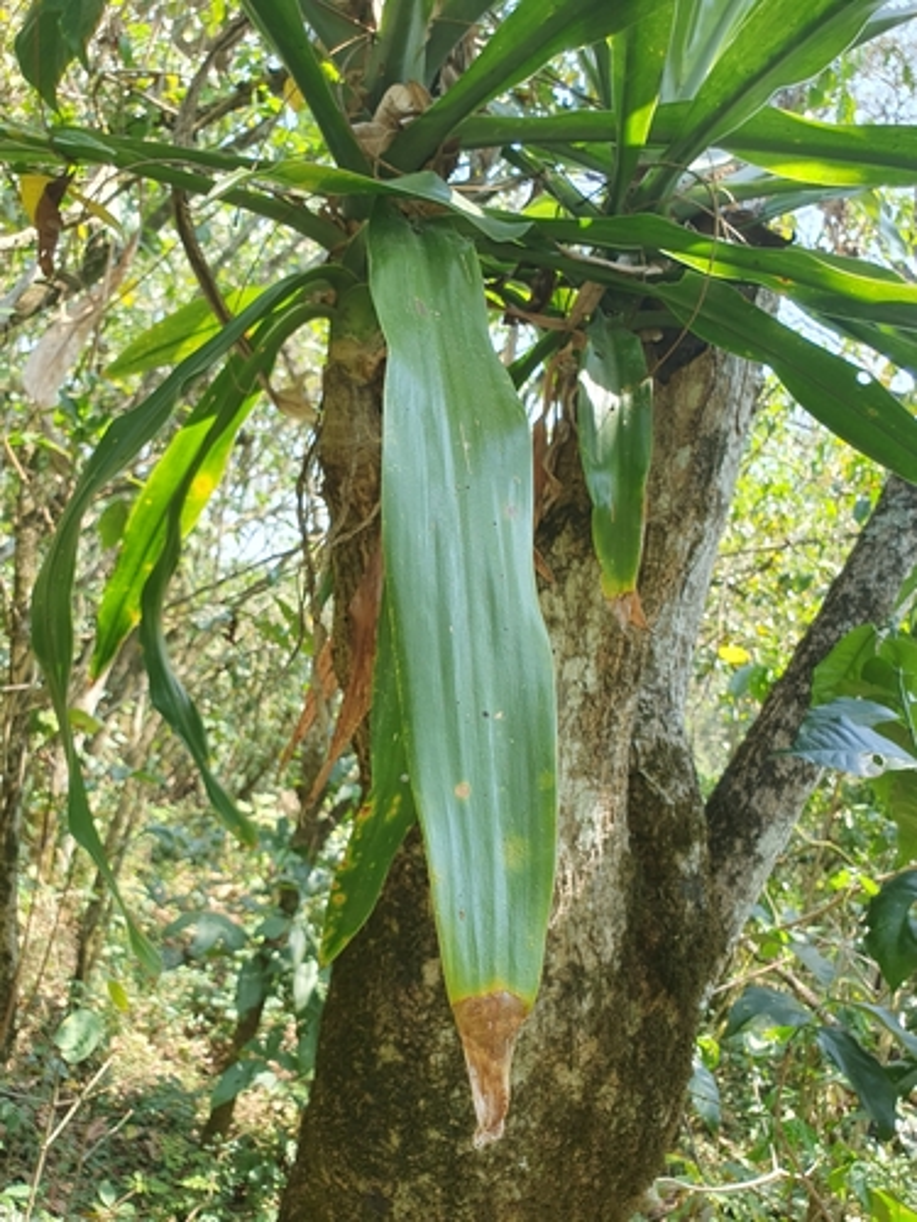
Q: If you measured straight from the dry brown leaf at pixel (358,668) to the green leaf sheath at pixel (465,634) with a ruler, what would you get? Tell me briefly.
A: Just about 364 mm.
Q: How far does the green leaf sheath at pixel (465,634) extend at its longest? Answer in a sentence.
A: My estimate is 421 mm.
